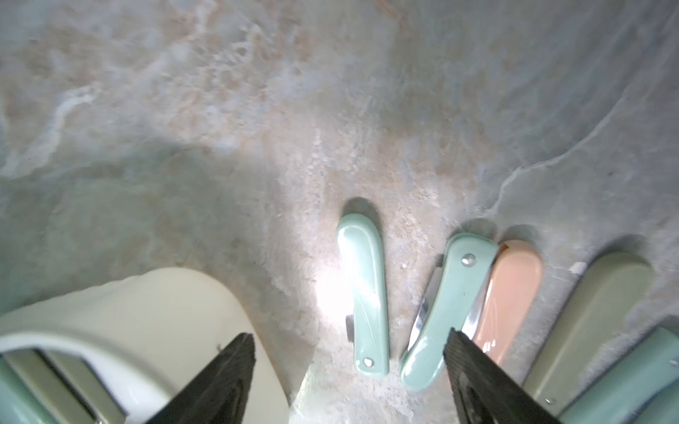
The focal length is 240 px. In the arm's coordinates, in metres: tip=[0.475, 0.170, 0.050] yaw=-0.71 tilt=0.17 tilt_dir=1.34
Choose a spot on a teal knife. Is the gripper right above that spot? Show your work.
Teal knife: pixel (359, 242)
Where the gripper would land: (350, 286)
Gap right in the image ≈ 0.003 m
Gap up in the image ≈ 0.025 m
Image right, in the arm's axes = (cos(yaw), sin(yaw)) = (cos(-0.71), sin(-0.71)) = (0.758, -0.652)
Image up, in the arm's axes = (-sin(yaw), cos(yaw)) = (0.652, 0.758)
Move = gap right × image right + gap up × image up = 0.003 × (0.758, -0.652) + 0.025 × (0.652, 0.758) = (0.019, 0.017) m
New position = tip + move = (0.475, 0.170) + (0.019, 0.017) = (0.494, 0.187) m
Length of the move = √(0.019² + 0.017²) = 0.025 m
Lined up (within 0.02 m)? 0.025 ≥ 0.02, so no
